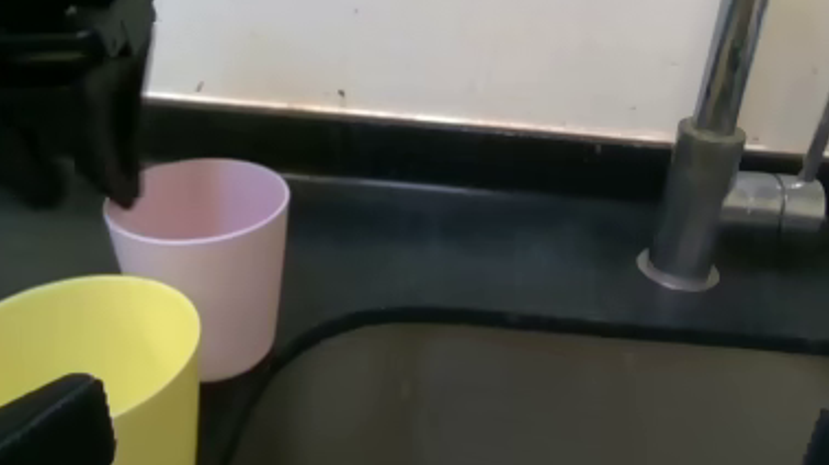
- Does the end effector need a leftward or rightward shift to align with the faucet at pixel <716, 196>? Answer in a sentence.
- With respect to the fingers, the faucet at pixel <716, 196> is located on the right.
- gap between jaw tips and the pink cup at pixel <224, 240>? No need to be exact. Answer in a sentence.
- The Euclidean distance from the gripper fingertips to the pink cup at pixel <224, 240> is 21 cm.
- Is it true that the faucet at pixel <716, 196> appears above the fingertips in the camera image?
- Yes.
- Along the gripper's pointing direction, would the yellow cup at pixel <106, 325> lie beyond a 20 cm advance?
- No.
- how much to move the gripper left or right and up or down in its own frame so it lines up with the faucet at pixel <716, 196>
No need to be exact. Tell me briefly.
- You'd move 14 cm to the right and 13 cm down.
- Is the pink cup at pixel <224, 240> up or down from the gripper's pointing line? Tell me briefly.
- The gripper should go down.
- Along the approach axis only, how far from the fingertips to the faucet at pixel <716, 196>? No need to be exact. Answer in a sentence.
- The remaining forward travel before the fingers are even with the faucet at pixel <716, 196> is 28 cm.
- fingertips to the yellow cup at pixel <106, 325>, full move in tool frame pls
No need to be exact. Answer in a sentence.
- Go 13 cm to the left, 10 cm down and 13 cm forward.
